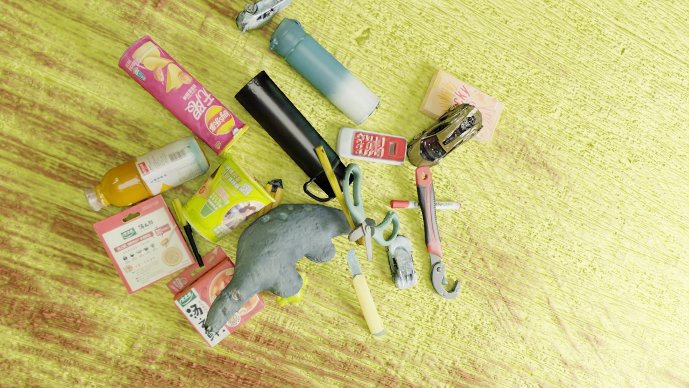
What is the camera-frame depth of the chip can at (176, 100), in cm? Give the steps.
Edges: (129, 47), (233, 142)
Real size across the line of sight ≈ 22.8 cm
Apparent size = √((233 - 129)² + (142 - 47)²) = 141 px
Focal length ≈ 490 px
Distance = focal length · real size / apparent size = 490 · 22.8 / 141 = 79.2 cm
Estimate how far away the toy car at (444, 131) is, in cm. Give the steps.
Edges: (411, 163), (478, 109)
Real size across the line of sight ≈ 16.3 cm
Apparent size = √((478 - 411)² + (163 - 109)²) = 86 px
Distance = focal length · real size / apparent size = 490 · 16.3 / 86 = 92.9 cm
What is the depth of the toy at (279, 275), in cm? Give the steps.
Edges: (208, 332), (333, 207)
Real size across the line of sight ≈ 29.7 cm
Apparent size = √((333 - 208)² + (332 - 207)²) = 177 px
Distance = focal length · real size / apparent size = 490 · 29.7 / 177 = 82.2 cm
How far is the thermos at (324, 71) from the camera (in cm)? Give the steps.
Edges: (276, 28), (372, 112)
Real size across the line of sight ≈ 22.5 cm
Apparent size = √((372 - 276)² + (112 - 28)²) = 128 px
Distance = focal length · real size / apparent size = 490 · 22.5 / 128 = 86.1 cm
